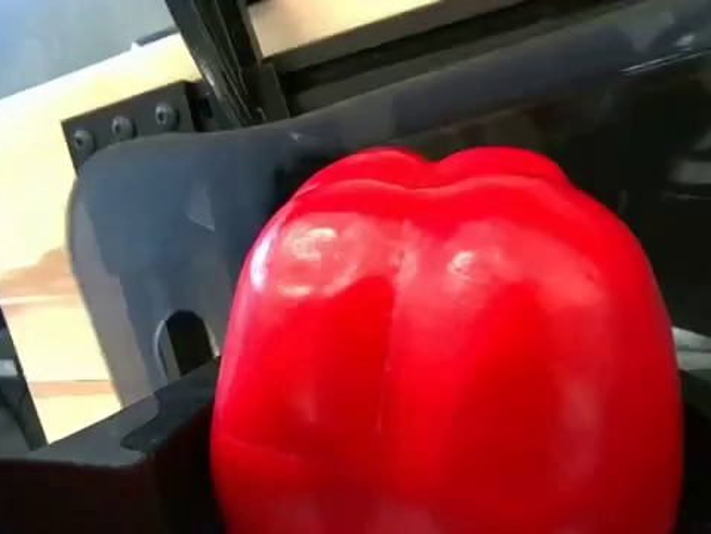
Along the viewing direction, how far away is the spot at pixel <559, 217>? Answer in centimeters. Answer: 6.6
What is the depth value of the bright red bell pepper at <448, 356>? Answer in centimeters. Answer: 6.1
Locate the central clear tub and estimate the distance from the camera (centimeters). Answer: not found
What's the distance from my viewpoint to the spot at pixel <372, 465>? Answer in centimeters. Answer: 6.3
